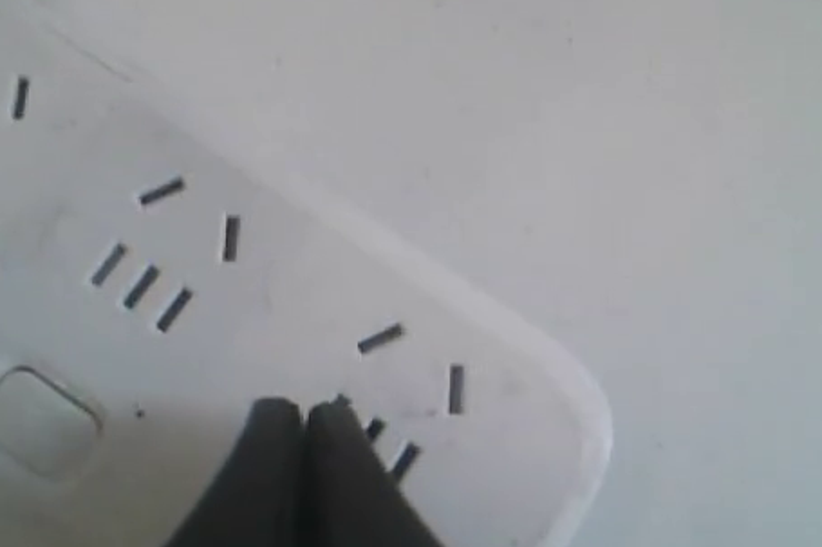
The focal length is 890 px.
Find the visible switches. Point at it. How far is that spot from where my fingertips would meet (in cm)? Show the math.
Where the fingertips would meet: pixel (308, 501), depth ≈ 12.0 cm
Visible switches: pixel (37, 419), depth ≈ 15.2 cm
Forward = object depth − fingertip depth = 15.2 − 12.0 = 3.2 cm
Right of the fingertips ≈ -4.6 cm
Down from the fingertips ≈ -0.6 cm
Total distance = √(forward² + right² + down²) = √(3.2² + (-4.6)² + (-0.6)²) = 5.6 cm
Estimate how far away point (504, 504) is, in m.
0.148
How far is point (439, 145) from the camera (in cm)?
17.1
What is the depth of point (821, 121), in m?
0.168
